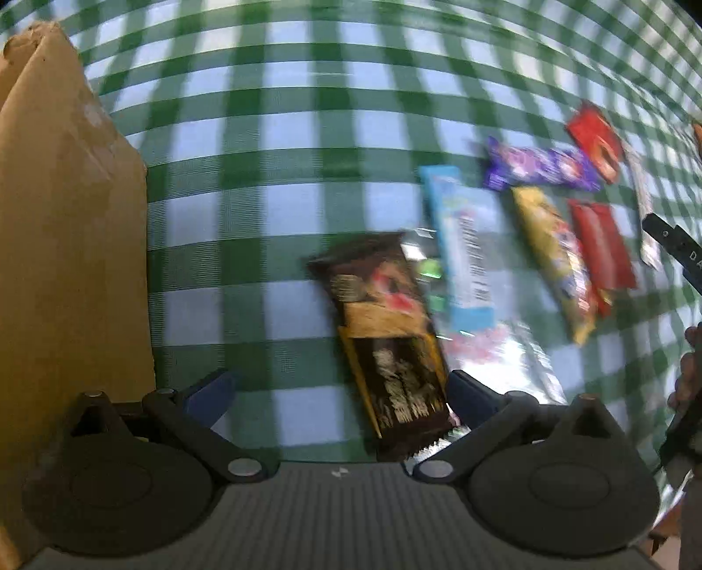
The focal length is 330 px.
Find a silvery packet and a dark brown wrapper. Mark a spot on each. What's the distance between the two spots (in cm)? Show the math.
Silvery packet: pixel (517, 355), depth ≈ 16.7 cm
Dark brown wrapper: pixel (386, 338), depth ≈ 15.4 cm
Offset across the image ≈ 8.2 cm
Depth offset = 16.7 - 15.4 = 1.3 cm
Straight-line distance = √(offset across the image² + depth offset²) = √(8.2² + 1.3²) = 8.3 cm
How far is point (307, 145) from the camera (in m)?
0.178
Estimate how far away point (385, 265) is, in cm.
16.1
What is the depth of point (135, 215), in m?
0.148
